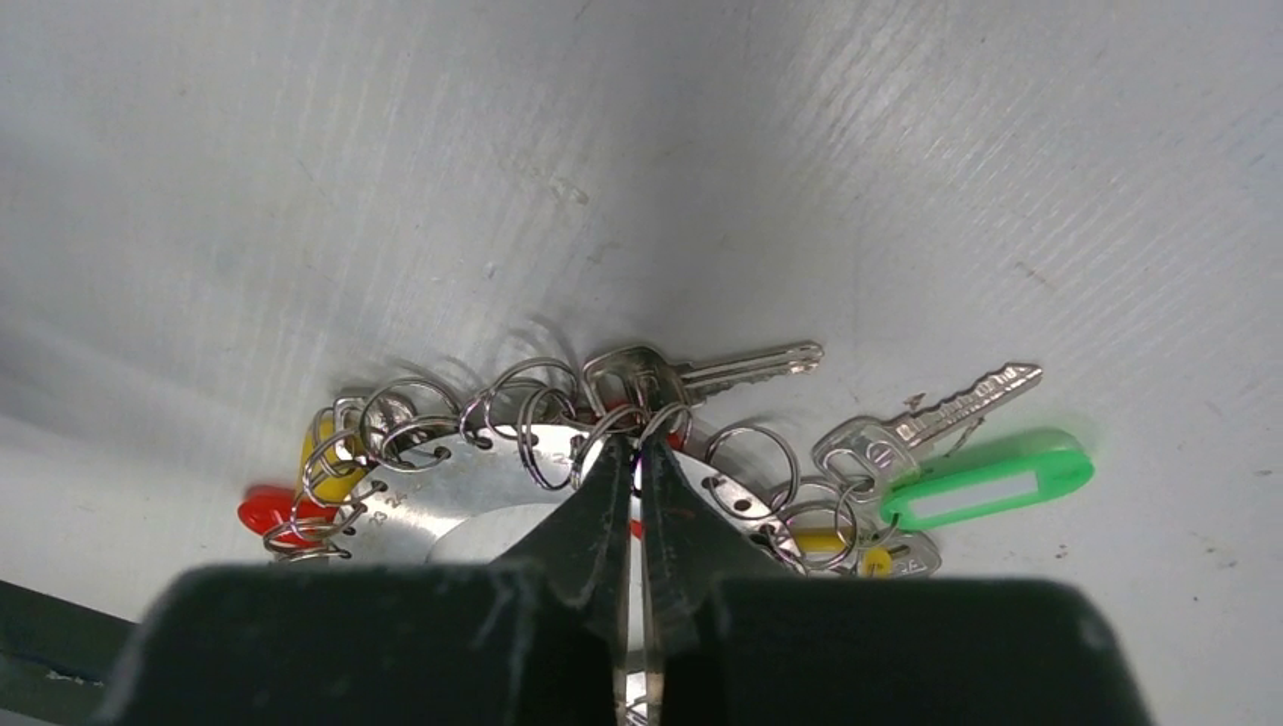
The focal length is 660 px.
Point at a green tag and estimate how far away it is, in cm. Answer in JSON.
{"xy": [1003, 475], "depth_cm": 15.3}
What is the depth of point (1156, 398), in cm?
14.1
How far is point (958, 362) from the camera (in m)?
0.140
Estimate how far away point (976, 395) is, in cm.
14.5
